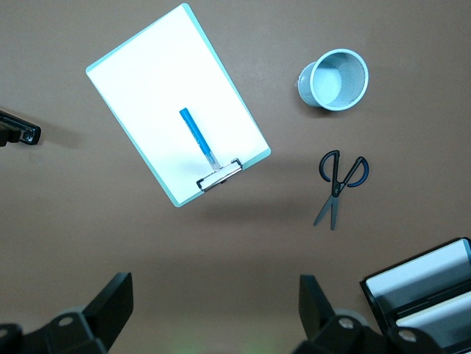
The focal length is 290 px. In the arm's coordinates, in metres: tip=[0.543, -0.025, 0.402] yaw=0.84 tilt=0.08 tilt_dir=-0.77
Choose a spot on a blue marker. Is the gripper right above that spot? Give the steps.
Blue marker: pixel (187, 117)
Spot straight below the gripper: (230, 169)
Offset right in the image ≈ -0.077 m
Offset up in the image ≈ 0.098 m
Image right, in the arm's axes = (cos(yaw), sin(yaw)) = (cos(0.84), sin(0.84)) = (0.667, 0.745)
Image up, in the arm's axes = (-sin(yaw), cos(yaw)) = (-0.745, 0.667)
Move = offset right × image right + offset up × image up = -0.077 × (0.667, 0.745) + 0.098 × (-0.745, 0.667) = (-0.124, 0.008) m
Goal = tip + move = (0.543, -0.025) + (-0.124, 0.008) = (0.419, -0.017) m
Distance to move = √((-0.124)² + 0.008²) = 0.124 m
Lined up (within 0.02 m)? 0.124 ≥ 0.02, so no
